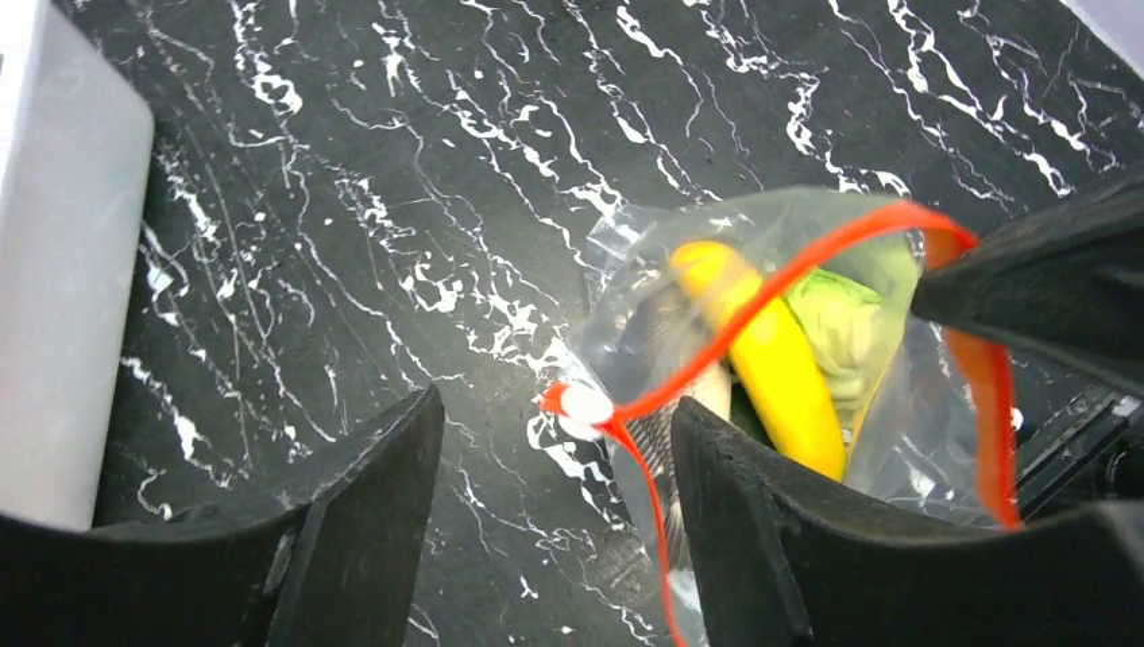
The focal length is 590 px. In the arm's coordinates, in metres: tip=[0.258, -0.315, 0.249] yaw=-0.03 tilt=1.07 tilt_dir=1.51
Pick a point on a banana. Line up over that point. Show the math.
Banana: at (772, 353)
Where the gripper would land: (543, 429)
Offset right in the image ~ 0.116 m
Offset up in the image ~ 0.036 m
Image right, in the arm's axes = (cos(yaw), sin(yaw)) = (cos(-0.03), sin(-0.03)) = (1.000, -0.030)
Image up, in the arm's axes = (-sin(yaw), cos(yaw)) = (0.030, 1.000)
Move = offset right * image right + offset up * image up = 0.116 * (1.000, -0.030) + 0.036 * (0.030, 1.000) = (0.117, 0.033) m
Target = tip + move = (0.258, -0.315) + (0.117, 0.033) = (0.375, -0.282) m
Distance to move = sqrt(0.117**2 + 0.033**2) = 0.122 m
Lined up already (within 0.02 m)? 0.122 >= 0.02, so no
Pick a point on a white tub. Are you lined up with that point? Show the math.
White tub: at (77, 124)
Where the gripper would land: (543, 429)
Offset right in the image ~ -0.267 m
Offset up in the image ~ 0.166 m
Image right, in the arm's axes = (cos(yaw), sin(yaw)) = (cos(-0.03), sin(-0.03)) = (1.000, -0.030)
Image up, in the arm's axes = (-sin(yaw), cos(yaw)) = (0.030, 1.000)
Move = offset right * image right + offset up * image up = -0.267 * (1.000, -0.030) + 0.166 * (0.030, 1.000) = (-0.262, 0.174) m
Target = tip + move = (0.258, -0.315) + (-0.262, 0.174) = (-0.004, -0.141) m
Distance to move = sqrt((-0.262)**2 + 0.174**2) = 0.315 m
Lined up (within 0.02 m)? 0.315 >= 0.02, so no
